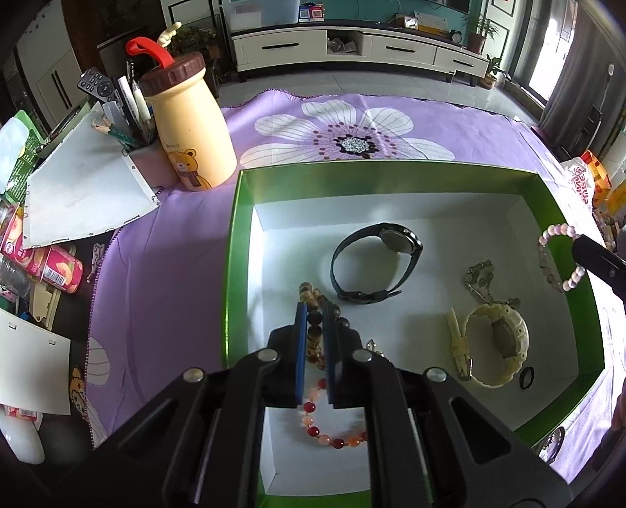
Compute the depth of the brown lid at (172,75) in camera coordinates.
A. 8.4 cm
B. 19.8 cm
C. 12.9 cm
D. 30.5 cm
C
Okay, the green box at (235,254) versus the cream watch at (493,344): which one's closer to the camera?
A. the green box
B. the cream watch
A
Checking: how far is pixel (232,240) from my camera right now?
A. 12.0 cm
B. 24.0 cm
A
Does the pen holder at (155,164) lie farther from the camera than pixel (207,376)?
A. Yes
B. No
A
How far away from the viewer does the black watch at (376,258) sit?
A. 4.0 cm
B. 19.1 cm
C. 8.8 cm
B
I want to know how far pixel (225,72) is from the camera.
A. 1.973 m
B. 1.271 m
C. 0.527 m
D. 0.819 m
B
